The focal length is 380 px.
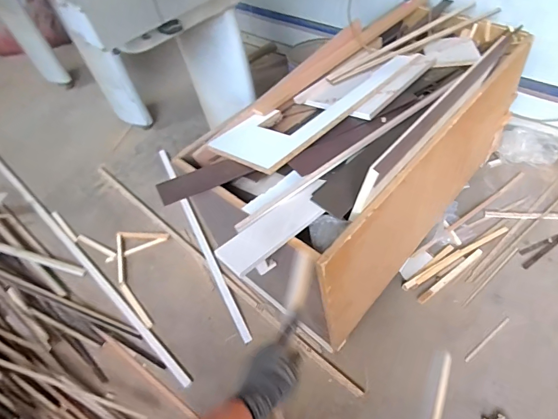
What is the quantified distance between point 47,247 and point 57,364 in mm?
551

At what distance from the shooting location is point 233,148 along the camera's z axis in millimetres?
1111

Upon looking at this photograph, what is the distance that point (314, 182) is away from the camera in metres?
0.940

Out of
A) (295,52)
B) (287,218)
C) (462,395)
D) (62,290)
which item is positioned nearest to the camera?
(287,218)

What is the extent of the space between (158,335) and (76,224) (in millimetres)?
759

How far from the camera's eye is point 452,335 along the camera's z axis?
1290 millimetres

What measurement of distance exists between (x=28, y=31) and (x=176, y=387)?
2.228 meters

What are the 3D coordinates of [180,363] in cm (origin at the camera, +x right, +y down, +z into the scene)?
(-32.9, 53.2, 141.2)

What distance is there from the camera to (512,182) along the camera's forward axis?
1.674 metres

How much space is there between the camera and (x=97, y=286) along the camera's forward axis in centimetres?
167.2

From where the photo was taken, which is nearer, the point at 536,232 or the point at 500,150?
the point at 536,232

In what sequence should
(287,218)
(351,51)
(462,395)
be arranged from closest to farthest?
(287,218) → (462,395) → (351,51)

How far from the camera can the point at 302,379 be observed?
1268mm

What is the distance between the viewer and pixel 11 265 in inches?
67.28

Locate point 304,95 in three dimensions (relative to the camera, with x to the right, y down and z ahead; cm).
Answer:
(9.1, -37.9, 124.7)

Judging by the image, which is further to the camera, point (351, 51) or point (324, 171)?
point (351, 51)

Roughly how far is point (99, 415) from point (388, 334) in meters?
0.976

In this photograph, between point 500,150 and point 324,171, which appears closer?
point 324,171

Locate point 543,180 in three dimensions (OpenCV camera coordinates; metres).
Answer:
(1.288, -0.137, 1.653)

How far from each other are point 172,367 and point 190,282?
0.317m

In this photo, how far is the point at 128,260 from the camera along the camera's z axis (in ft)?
5.557

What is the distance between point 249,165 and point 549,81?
1419 millimetres

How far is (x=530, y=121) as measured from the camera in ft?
5.424
